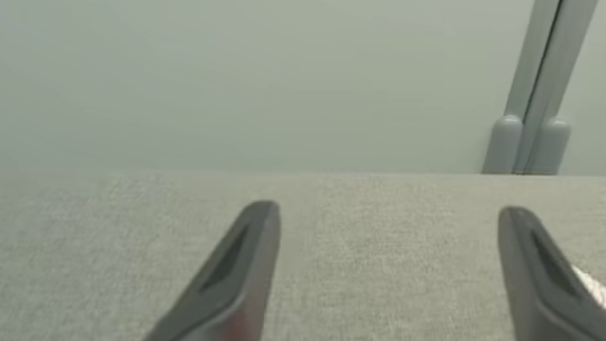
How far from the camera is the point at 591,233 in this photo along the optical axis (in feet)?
0.97

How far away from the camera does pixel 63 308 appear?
0.24 metres

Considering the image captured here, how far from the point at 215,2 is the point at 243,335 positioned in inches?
22.27

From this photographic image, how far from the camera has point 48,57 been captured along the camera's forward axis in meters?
0.64

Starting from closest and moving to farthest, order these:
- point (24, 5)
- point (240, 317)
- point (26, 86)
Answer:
point (240, 317), point (24, 5), point (26, 86)

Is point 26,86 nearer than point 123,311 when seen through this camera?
No

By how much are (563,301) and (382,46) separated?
583mm

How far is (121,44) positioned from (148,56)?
0.03 meters

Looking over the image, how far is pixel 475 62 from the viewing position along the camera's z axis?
2.123 feet

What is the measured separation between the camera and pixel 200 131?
2.266ft

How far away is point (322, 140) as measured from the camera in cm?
70.2

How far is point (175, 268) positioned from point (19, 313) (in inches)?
2.56

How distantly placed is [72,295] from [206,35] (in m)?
0.43

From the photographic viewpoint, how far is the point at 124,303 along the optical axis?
24.5 centimetres

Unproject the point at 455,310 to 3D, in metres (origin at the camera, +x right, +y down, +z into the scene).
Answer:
(0.070, 0.064, 0.241)

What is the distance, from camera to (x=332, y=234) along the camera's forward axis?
11.29 inches

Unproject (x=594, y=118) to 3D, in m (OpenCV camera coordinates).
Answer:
(0.384, -0.069, 0.686)

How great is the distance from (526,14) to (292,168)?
34.2 centimetres

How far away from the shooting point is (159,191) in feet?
1.04

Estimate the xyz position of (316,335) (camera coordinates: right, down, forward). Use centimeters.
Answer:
(0.6, 7.0, 22.9)

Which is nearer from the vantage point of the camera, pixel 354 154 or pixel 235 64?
pixel 235 64

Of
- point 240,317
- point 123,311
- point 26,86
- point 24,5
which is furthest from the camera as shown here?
point 26,86
